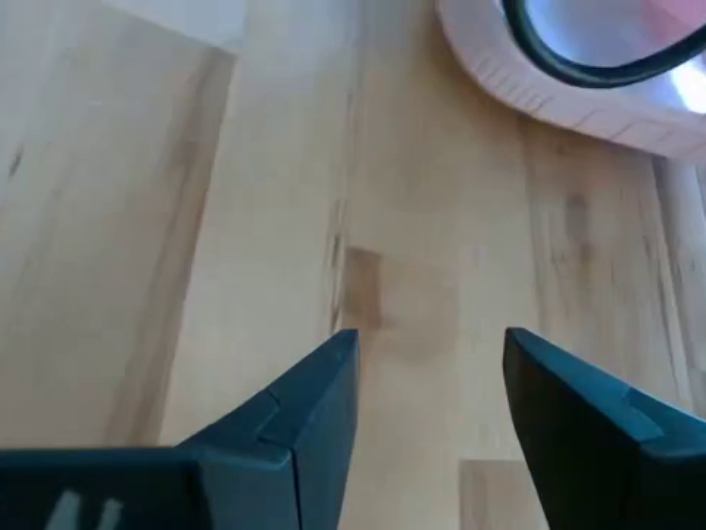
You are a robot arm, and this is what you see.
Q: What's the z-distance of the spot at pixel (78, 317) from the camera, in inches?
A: 4.6 inches
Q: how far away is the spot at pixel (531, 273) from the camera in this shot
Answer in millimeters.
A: 186 millimeters
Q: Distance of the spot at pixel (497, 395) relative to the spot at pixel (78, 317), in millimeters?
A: 128 millimeters
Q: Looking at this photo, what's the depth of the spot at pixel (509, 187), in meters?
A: 0.195 meters
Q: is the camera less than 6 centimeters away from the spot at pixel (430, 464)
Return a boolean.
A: false
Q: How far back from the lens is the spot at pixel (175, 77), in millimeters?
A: 146 millimeters
